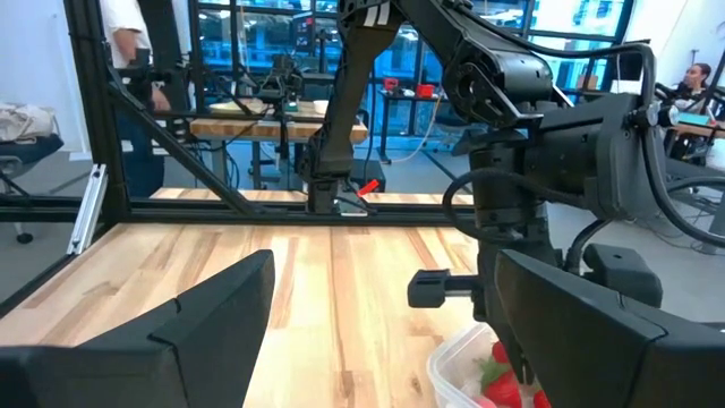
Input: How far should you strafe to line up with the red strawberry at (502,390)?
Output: 11.5 centimeters right
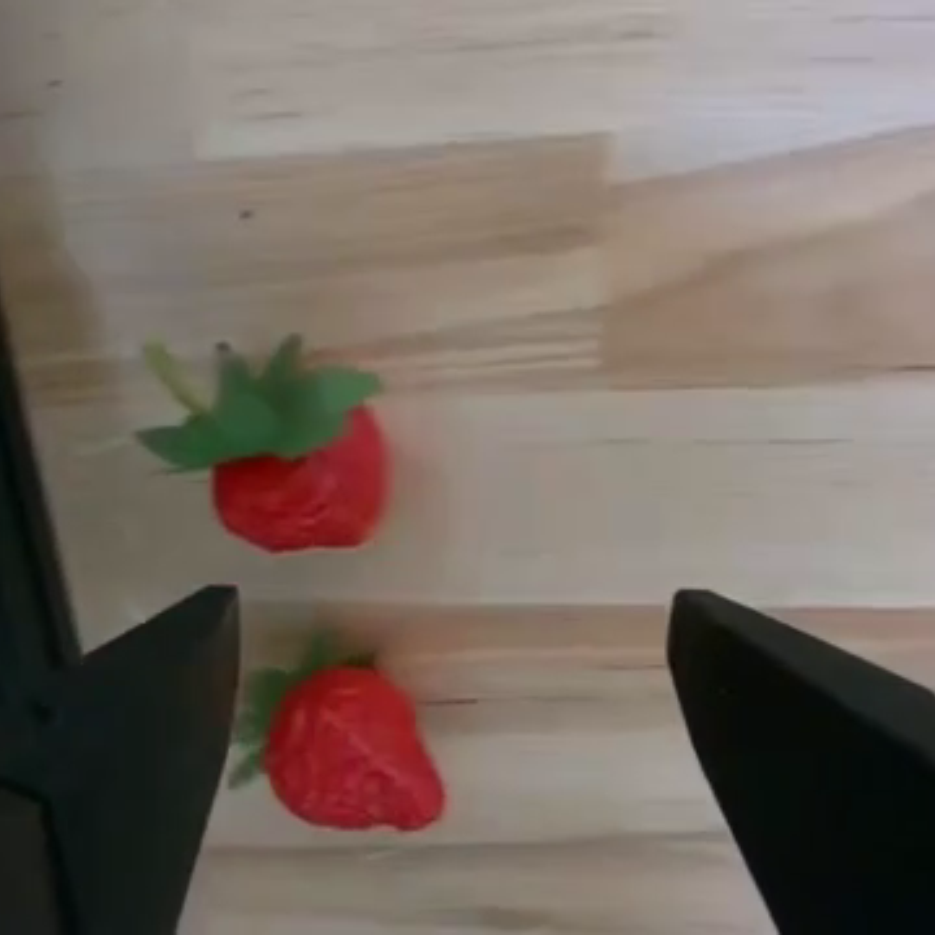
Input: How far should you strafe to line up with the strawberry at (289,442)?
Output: 2.6 centimeters left
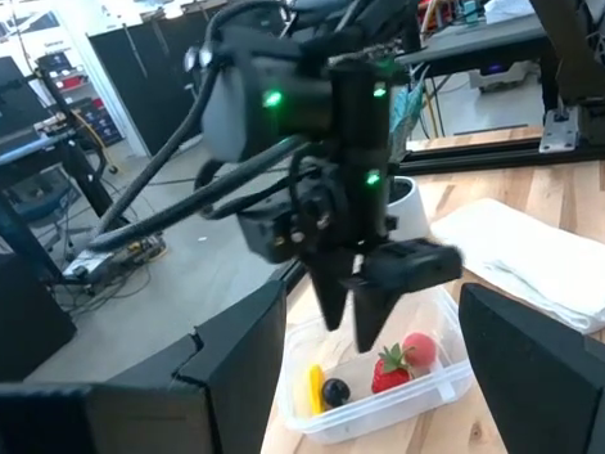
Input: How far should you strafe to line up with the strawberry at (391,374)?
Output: 3.7 centimeters right
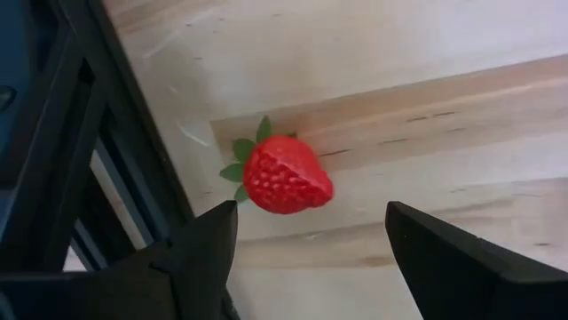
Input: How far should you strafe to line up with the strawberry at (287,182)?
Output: 1.0 centimeters left
